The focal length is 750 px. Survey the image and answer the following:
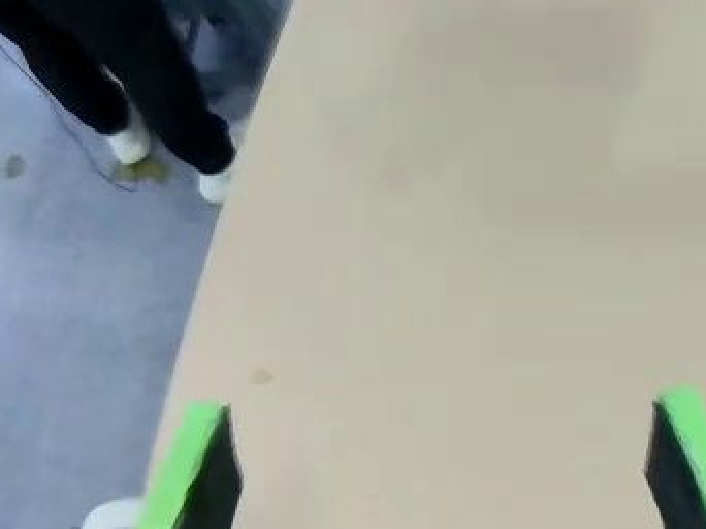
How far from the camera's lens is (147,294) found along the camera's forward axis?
1892mm

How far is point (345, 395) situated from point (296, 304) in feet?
0.37

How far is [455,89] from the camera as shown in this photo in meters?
0.82

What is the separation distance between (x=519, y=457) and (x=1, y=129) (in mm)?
2130

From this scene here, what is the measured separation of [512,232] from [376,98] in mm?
229

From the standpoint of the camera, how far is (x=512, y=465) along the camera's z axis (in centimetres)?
66.9

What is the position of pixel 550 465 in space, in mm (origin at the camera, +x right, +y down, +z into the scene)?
(178, 188, 660)

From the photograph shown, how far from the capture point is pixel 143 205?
1.99 meters

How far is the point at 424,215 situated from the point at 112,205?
145.2 cm

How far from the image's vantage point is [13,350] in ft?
6.39

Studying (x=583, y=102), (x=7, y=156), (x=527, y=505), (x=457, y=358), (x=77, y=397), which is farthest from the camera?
(x=7, y=156)

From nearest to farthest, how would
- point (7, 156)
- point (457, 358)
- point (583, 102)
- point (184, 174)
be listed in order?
point (457, 358) → point (583, 102) → point (184, 174) → point (7, 156)

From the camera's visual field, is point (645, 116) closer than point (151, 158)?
Yes

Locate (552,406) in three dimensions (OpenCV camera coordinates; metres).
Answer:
(0.184, 0.134, 0.677)

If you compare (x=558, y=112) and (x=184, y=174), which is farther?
(x=184, y=174)

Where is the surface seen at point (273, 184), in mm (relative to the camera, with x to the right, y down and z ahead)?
(-90, -88, 838)

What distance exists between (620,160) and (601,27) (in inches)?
6.80

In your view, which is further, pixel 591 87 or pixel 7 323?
pixel 7 323

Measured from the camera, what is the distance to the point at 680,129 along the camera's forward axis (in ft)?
2.40

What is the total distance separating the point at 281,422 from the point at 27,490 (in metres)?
1.39

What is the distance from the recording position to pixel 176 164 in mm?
2001

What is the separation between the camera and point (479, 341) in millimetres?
716

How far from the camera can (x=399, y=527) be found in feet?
2.22
